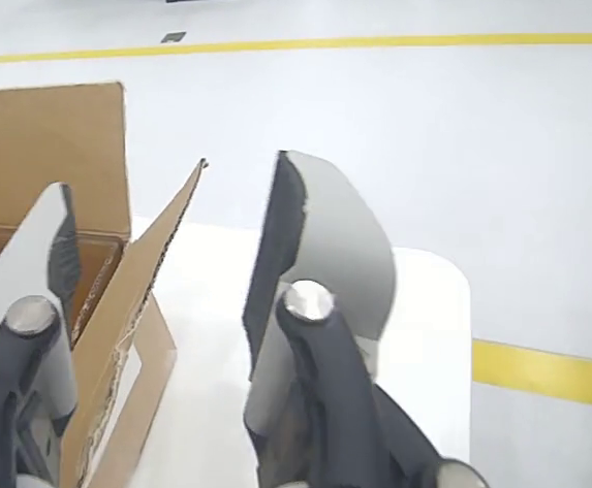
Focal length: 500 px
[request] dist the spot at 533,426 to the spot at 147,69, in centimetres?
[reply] ~205.5 cm
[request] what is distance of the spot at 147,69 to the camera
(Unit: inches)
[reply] ~89.6 in
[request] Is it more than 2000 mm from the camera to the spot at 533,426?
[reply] nope
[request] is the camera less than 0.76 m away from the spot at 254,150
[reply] nope
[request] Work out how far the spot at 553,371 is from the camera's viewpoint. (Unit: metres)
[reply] ~1.155 m
